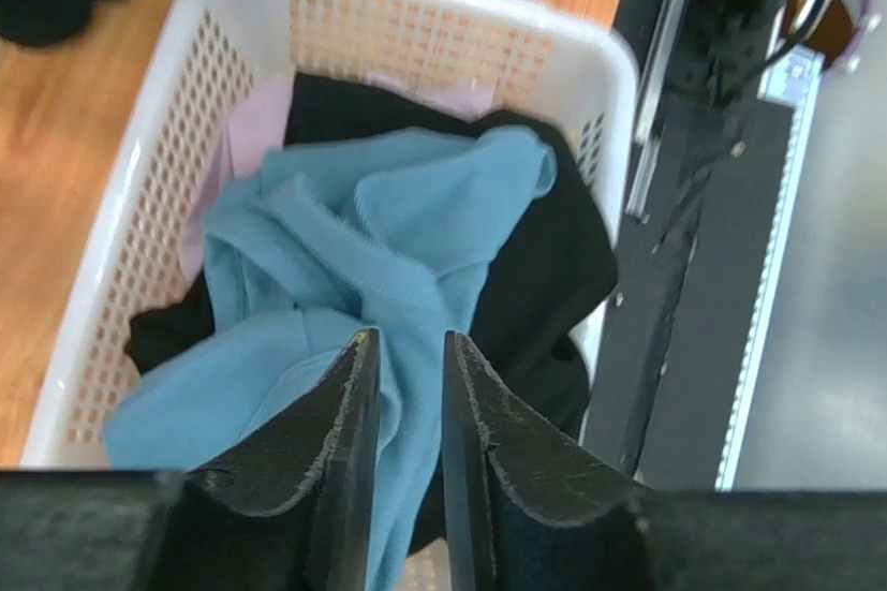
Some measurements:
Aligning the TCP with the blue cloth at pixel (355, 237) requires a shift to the left.
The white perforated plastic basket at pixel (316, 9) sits 339 millimeters from the gripper's fingertips.
